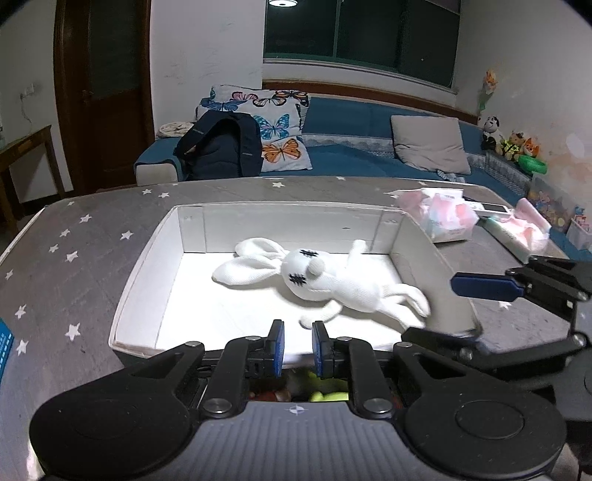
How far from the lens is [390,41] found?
1951 mm

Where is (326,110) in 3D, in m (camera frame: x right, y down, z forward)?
(0.185, -0.997, 1.633)

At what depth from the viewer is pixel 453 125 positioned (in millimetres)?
1651

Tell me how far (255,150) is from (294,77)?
1263mm

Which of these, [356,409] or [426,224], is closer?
[356,409]

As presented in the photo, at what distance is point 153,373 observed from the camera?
7.5 centimetres

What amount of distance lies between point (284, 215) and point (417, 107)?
2.47 metres

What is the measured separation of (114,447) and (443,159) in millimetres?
2114

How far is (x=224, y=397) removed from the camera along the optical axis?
0.208 ft

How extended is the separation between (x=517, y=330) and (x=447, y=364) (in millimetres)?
296

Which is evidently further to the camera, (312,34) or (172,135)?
(312,34)

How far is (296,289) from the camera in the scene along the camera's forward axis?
266 mm

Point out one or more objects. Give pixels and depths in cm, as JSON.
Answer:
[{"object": "white plush rabbit", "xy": [315, 281], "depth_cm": 25.7}, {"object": "star-patterned desk", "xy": [89, 259], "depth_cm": 31.4}, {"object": "white box", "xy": [148, 281], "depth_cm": 22.0}]

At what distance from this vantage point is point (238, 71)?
1522mm

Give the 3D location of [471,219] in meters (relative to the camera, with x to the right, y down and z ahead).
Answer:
(0.275, -0.063, 0.371)

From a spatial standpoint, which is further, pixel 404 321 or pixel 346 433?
pixel 404 321

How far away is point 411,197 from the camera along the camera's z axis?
1.209 feet

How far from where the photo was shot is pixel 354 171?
1485 mm
